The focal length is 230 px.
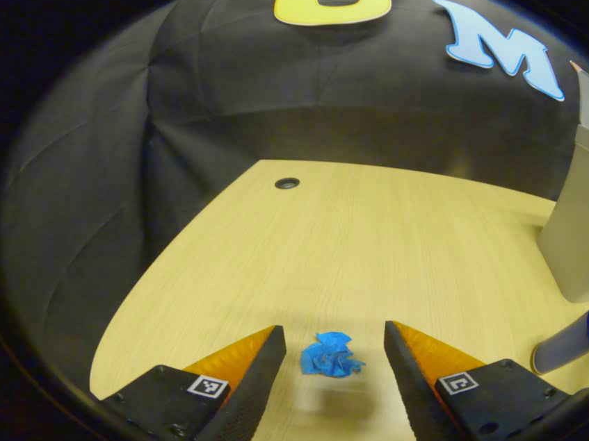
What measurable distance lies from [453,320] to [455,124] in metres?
0.48

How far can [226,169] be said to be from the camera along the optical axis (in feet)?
2.22

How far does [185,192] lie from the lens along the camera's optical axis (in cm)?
79.9

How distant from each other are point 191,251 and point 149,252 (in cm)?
55.8

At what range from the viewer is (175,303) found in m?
0.25

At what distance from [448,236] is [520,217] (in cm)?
25.0

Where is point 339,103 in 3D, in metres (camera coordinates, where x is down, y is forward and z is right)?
(-0.312, 0.447, 0.092)

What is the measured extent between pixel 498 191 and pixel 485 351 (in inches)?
19.36

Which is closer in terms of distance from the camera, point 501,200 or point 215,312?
point 215,312

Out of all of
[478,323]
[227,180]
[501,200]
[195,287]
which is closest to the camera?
[478,323]

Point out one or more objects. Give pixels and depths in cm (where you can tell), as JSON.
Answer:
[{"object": "pop can", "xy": [574, 339]}, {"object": "crumpled blue paper", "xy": [330, 355], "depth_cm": 17.7}]

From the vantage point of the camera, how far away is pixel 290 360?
184mm

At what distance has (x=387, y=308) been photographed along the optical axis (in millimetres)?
219

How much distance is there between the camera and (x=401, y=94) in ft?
1.25

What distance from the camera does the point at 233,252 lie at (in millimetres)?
323

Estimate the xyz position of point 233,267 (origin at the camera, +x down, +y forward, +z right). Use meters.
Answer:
(0.072, 0.299, -0.088)

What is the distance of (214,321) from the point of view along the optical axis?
0.23 meters

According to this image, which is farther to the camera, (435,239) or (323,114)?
(323,114)
